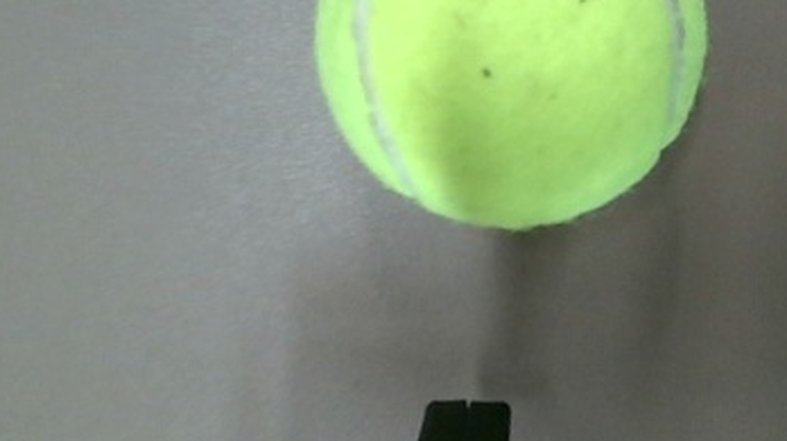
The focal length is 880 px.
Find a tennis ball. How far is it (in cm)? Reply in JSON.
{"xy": [509, 3], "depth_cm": 12.9}
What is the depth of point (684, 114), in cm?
15.2
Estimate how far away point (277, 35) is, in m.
0.179
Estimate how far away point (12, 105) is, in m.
0.179
